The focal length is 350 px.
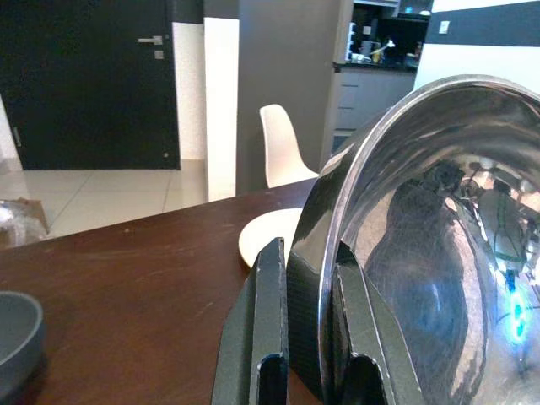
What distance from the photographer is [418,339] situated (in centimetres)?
14.0

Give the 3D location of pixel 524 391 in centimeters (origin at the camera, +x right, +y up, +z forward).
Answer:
(10.9, -8.4, 14.7)

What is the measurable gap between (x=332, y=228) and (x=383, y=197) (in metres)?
0.069

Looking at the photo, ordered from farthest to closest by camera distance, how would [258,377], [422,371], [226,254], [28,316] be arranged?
[226,254]
[28,316]
[422,371]
[258,377]

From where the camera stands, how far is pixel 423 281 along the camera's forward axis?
5.80 inches

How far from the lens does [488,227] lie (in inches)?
6.23

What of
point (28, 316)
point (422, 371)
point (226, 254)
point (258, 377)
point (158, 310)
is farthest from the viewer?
point (226, 254)

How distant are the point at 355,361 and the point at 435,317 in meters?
0.101

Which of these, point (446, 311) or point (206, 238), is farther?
point (206, 238)

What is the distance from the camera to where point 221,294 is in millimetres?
391

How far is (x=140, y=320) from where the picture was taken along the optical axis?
35.1 cm

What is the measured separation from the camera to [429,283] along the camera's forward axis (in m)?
0.149

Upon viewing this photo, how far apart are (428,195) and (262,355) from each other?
0.383 ft

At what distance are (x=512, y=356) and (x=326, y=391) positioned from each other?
12.4 centimetres

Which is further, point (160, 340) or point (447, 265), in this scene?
point (160, 340)

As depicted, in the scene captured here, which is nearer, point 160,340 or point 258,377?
point 258,377

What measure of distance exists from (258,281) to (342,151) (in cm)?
4.2

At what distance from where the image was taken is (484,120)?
135 millimetres

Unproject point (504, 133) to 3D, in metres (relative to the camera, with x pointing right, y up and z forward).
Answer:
(0.097, 0.027, 0.142)

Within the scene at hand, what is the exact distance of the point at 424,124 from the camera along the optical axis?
0.125 m

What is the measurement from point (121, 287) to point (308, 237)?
37.3cm

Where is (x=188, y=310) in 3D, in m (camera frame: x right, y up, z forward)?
(-0.092, -0.120, 0.365)

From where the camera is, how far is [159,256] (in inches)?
17.65
